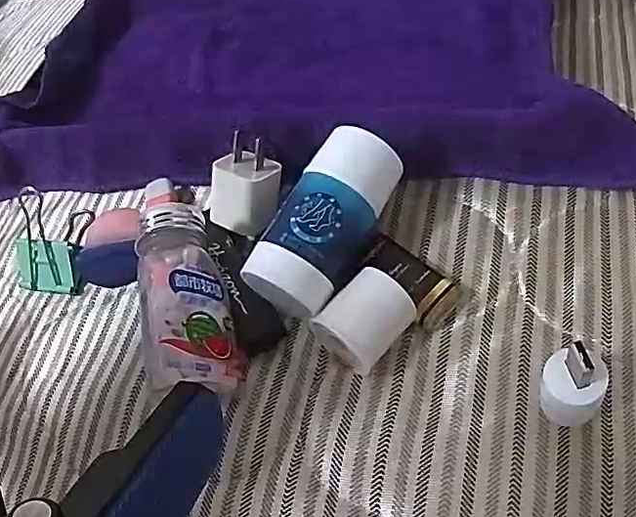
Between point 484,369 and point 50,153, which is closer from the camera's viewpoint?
point 484,369

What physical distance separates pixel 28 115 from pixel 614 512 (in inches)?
15.09

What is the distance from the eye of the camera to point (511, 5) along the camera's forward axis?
0.343m

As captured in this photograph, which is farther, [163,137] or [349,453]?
[163,137]

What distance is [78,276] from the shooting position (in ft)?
0.970

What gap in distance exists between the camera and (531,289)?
0.773ft

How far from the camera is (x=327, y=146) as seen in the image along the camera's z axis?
0.247 m

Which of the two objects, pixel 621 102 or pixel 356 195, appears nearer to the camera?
pixel 356 195

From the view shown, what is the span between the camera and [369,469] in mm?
209

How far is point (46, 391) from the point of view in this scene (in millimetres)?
264

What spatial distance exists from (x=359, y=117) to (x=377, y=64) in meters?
0.088

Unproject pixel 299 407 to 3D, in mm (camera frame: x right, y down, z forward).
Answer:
(-9, 58, 231)

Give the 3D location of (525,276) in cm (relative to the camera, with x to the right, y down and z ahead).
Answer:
(8.6, 0.8, 24.0)

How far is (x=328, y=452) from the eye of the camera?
217 mm

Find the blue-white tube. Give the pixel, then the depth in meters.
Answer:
(326, 229), 0.229 meters

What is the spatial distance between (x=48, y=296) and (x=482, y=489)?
235 millimetres

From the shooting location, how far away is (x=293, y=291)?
0.222m

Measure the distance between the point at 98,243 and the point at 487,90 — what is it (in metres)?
0.217
